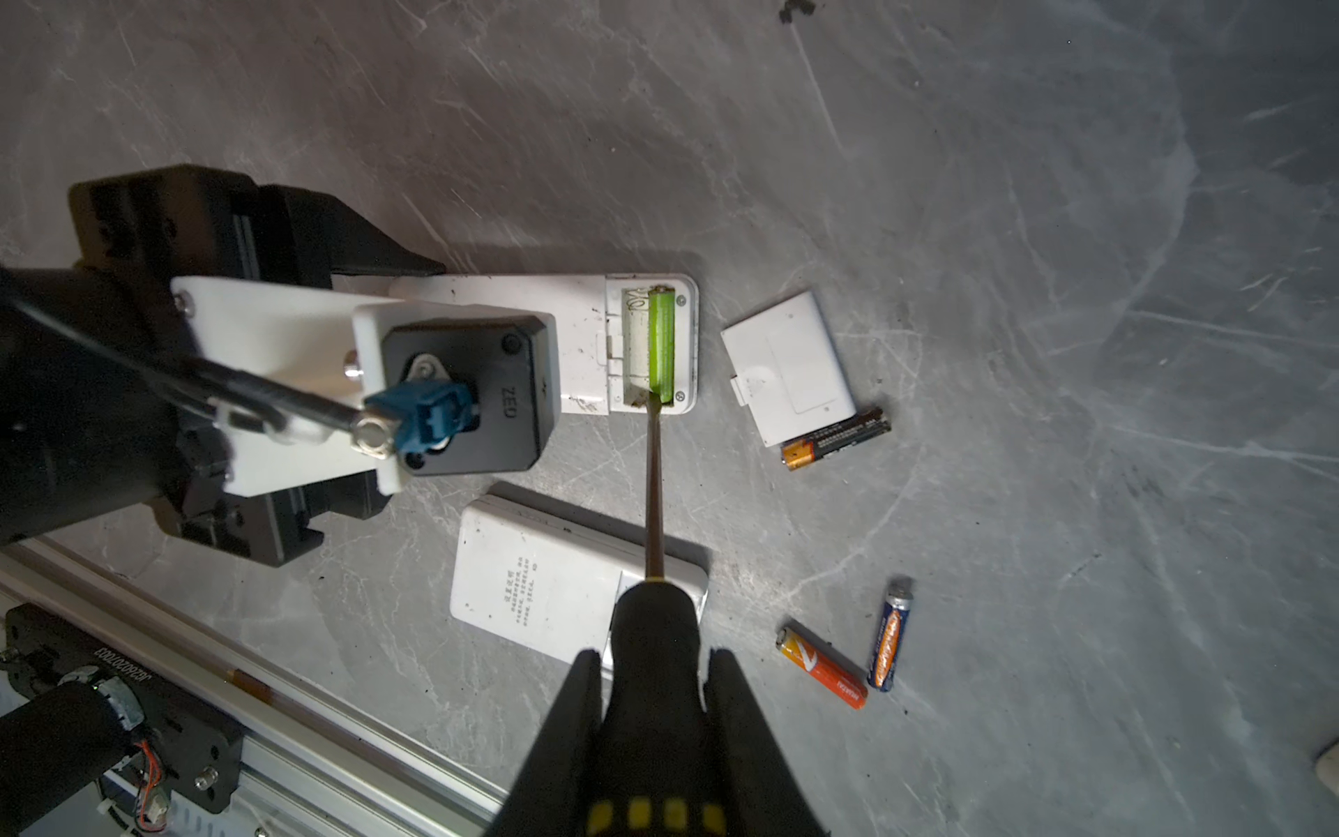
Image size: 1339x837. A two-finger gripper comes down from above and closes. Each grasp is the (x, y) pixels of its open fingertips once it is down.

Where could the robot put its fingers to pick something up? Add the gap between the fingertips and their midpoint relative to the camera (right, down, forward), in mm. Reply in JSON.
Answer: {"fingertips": [[855, 716], [888, 561]], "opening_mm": 73, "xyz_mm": [96, 98, 207]}

